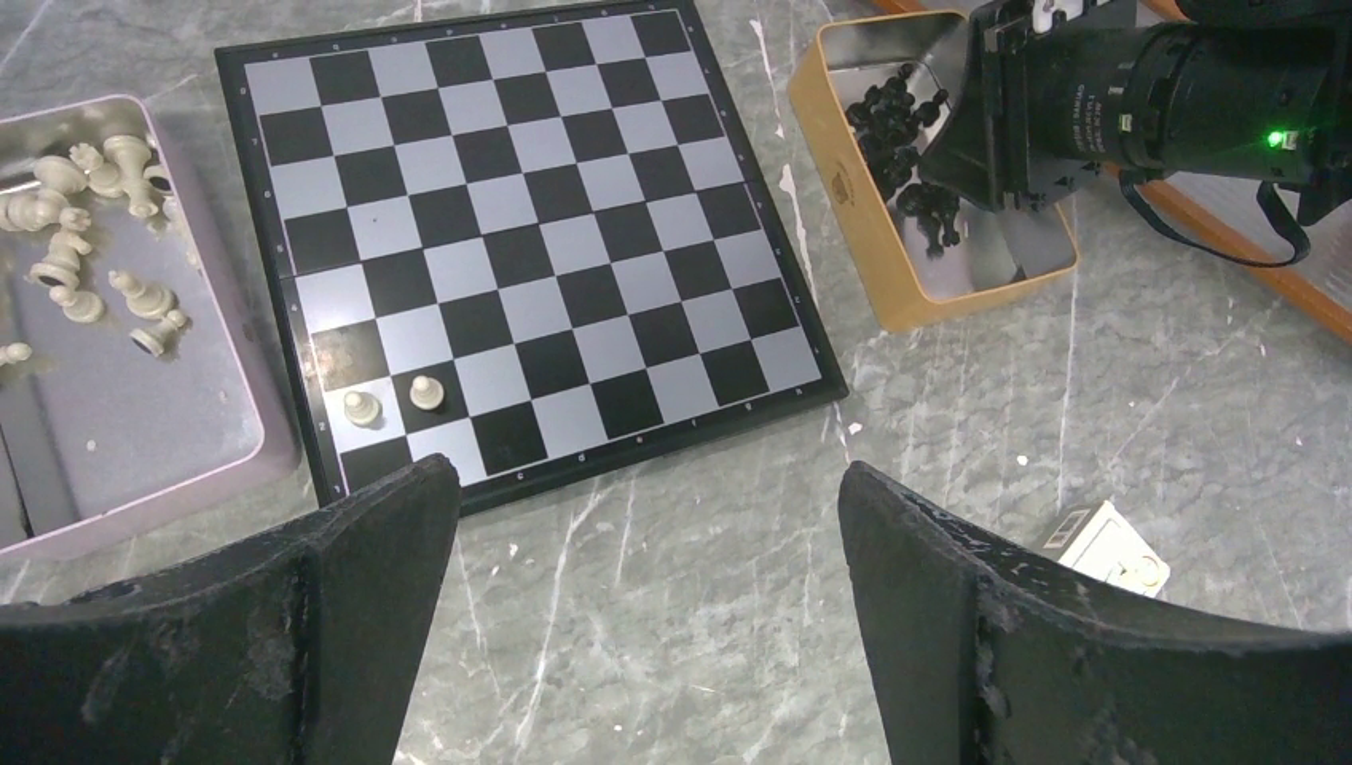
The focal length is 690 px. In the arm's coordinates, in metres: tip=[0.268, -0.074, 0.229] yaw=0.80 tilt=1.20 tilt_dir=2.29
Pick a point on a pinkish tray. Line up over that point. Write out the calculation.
Pinkish tray: at (128, 399)
Going straight down, the gripper lands at: (572, 543)
Gap right in the picture ≈ -0.219 m
Gap up in the picture ≈ 0.062 m
Picture right, in the arm's axes = (cos(yaw), sin(yaw)) = (cos(0.80), sin(0.80)) = (0.697, 0.717)
Picture up, in the arm's axes = (-sin(yaw), cos(yaw)) = (-0.717, 0.697)
Move = gap right × picture right + gap up × picture up = -0.219 × (0.697, 0.717) + 0.062 × (-0.717, 0.697) = (-0.197, -0.114) m
Target = tip + move = (0.268, -0.074) + (-0.197, -0.114) = (0.071, -0.188) m
Distance to move = √((-0.197)² + (-0.114)²) = 0.228 m
Lined up already (within 0.02 m)? 0.228 ≥ 0.02, so no
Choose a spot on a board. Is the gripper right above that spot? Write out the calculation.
Board: at (526, 239)
Going straight down, the gripper lands at: (572, 543)
Gap right in the picture ≈ -0.035 m
Gap up in the picture ≈ 0.161 m
Picture right, in the arm's axes = (cos(yaw), sin(yaw)) = (cos(0.80), sin(0.80)) = (0.697, 0.717)
Picture up, in the arm's axes = (-sin(yaw), cos(yaw)) = (-0.717, 0.697)
Move = gap right × picture right + gap up × picture up = -0.035 × (0.697, 0.717) + 0.161 × (-0.717, 0.697) = (-0.140, 0.087) m
Target = tip + move = (0.268, -0.074) + (-0.140, 0.087) = (0.128, 0.013) m
Distance to move = √((-0.140)² + 0.087²) = 0.165 m
Lined up (within 0.02 m)? 0.165 ≥ 0.02, so no
